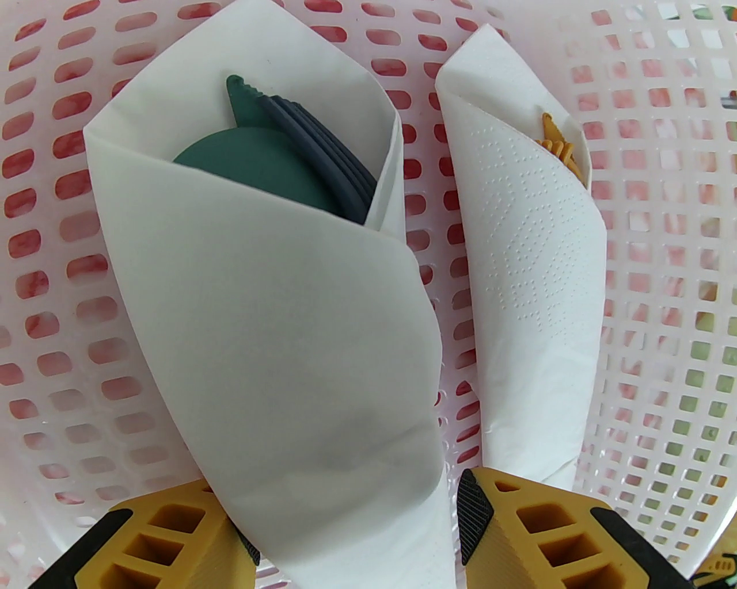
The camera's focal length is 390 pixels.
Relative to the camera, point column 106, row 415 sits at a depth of 7.4 centimetres.
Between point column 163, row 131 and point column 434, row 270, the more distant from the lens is point column 434, row 270.
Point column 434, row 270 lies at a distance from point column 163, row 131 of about 7.7 centimetres.
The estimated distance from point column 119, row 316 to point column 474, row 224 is 8.9 centimetres.
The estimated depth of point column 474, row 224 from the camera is 9.7 centimetres.
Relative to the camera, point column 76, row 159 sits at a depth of 6.1 centimetres.
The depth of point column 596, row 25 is 9.1 centimetres.
